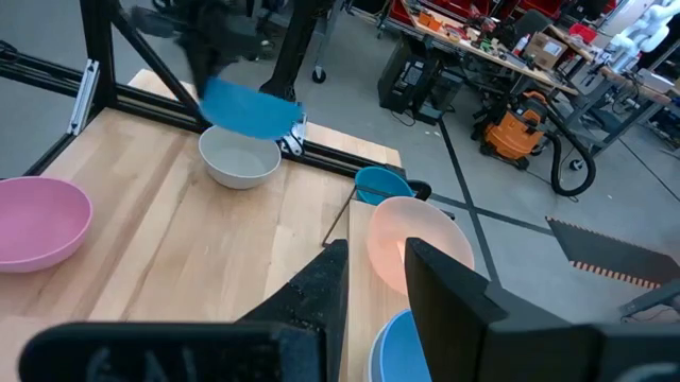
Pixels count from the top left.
(1) Which is farther away in this picture, the grey-white bowl at (240, 157) or the surface at (505, 22)?
Solution: the surface at (505, 22)
(2) What is the distance between the camera and the surface at (400, 340)?
Solution: ~0.4 meters
(3) How far back from the lens is the surface at (547, 51)?
Solution: ~3.2 meters
